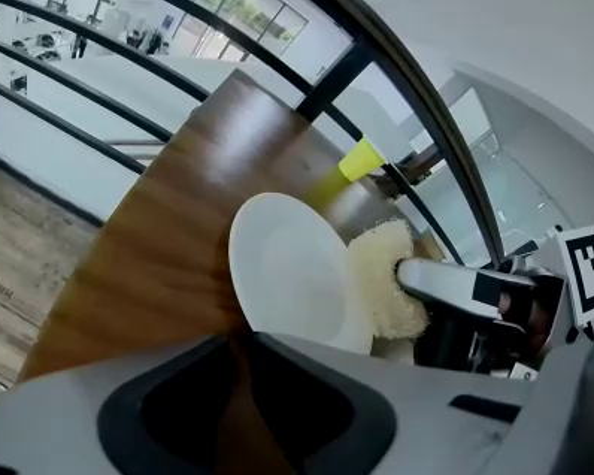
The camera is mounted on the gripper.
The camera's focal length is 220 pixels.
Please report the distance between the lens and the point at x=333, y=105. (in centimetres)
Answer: 53.8 cm
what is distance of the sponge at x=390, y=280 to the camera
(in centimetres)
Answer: 16.3 cm
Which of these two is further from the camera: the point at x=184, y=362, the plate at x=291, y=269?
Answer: the plate at x=291, y=269
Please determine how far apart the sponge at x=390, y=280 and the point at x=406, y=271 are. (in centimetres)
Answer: 1.3 cm
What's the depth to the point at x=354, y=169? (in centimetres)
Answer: 43.0 cm
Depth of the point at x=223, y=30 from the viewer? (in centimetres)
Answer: 37.7 cm
